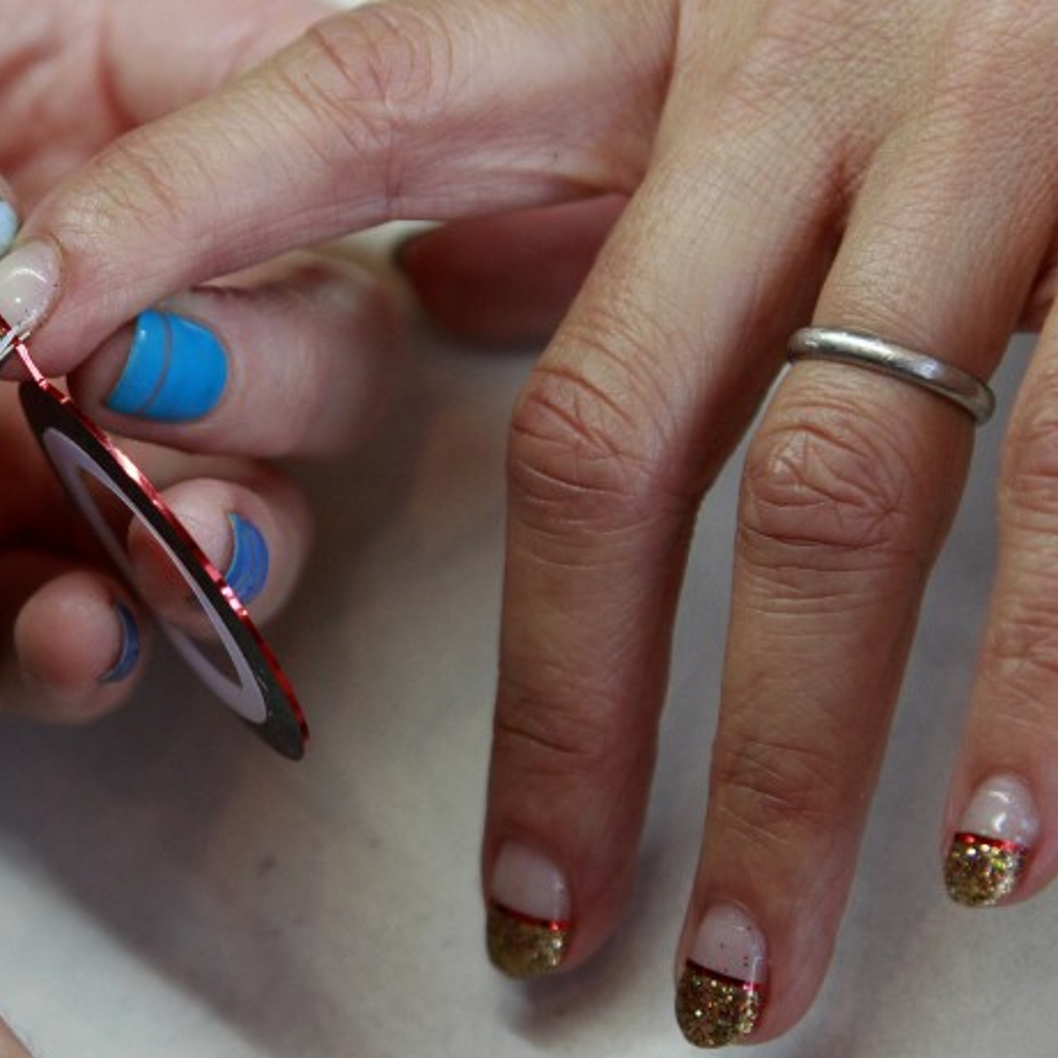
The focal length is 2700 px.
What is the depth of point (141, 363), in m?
0.268
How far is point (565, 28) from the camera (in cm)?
29.1
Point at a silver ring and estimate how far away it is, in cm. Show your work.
Pixel: (896, 366)
Edges: (797, 331), (994, 400)
Size in pixels = √((994 − 797)² + (400 − 331)²) = 209 px
True size ≈ 2.0 cm
Distance from the camera = focal length × true size ÷ size in pixels = 2700 × 2.0 ÷ 209 = 25.8 cm
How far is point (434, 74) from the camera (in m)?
0.283
